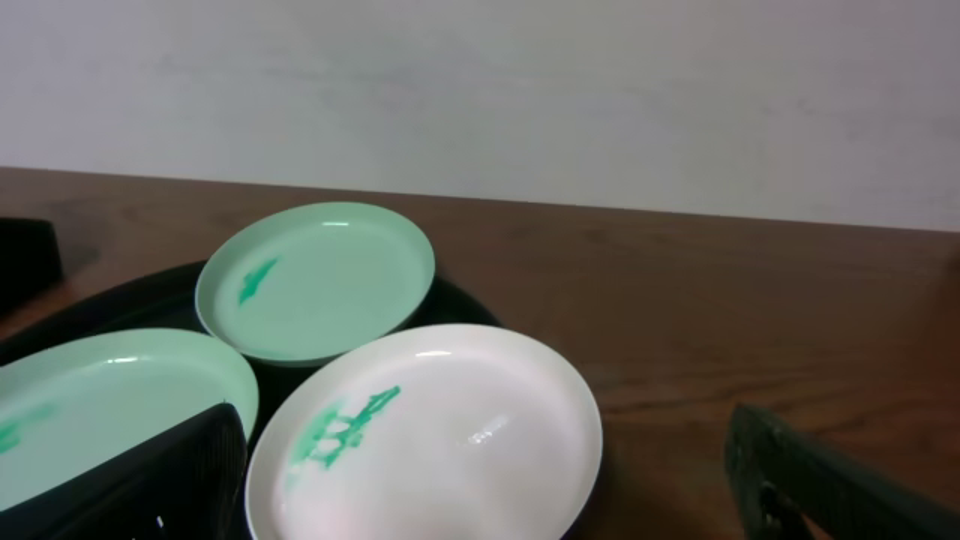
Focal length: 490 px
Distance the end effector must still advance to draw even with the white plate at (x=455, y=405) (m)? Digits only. 0.163
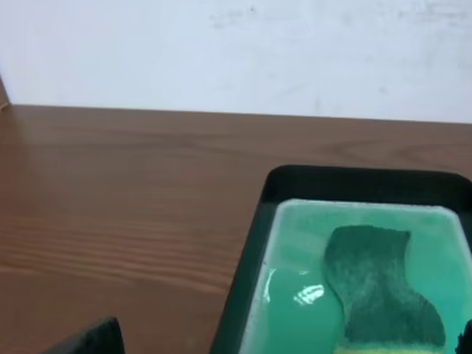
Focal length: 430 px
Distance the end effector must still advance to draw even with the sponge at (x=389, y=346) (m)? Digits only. 0.118
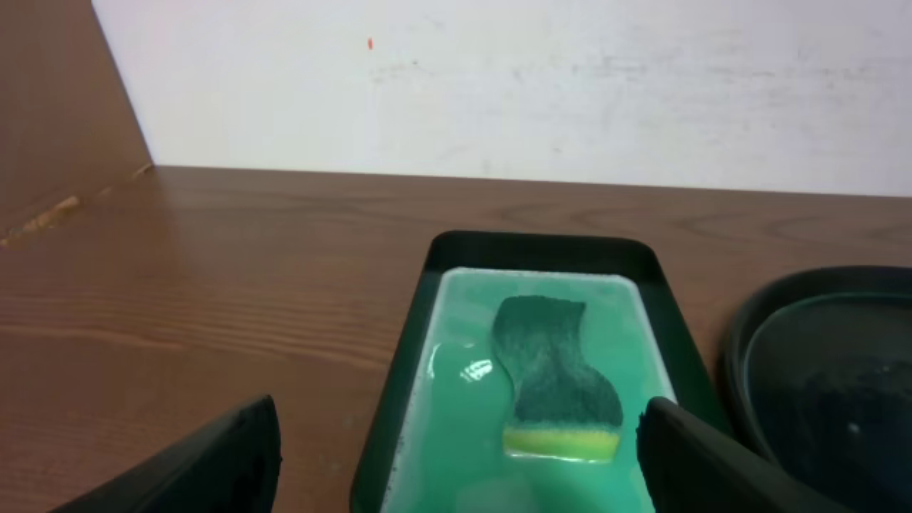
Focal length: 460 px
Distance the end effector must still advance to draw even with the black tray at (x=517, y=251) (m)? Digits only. 0.300
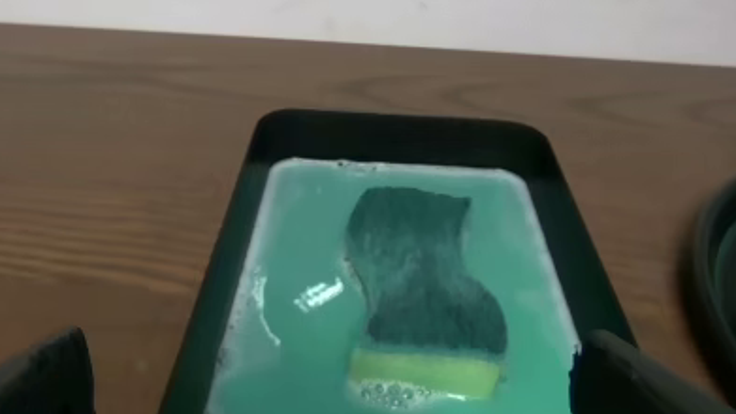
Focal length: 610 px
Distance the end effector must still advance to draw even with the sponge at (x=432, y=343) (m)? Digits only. 0.149
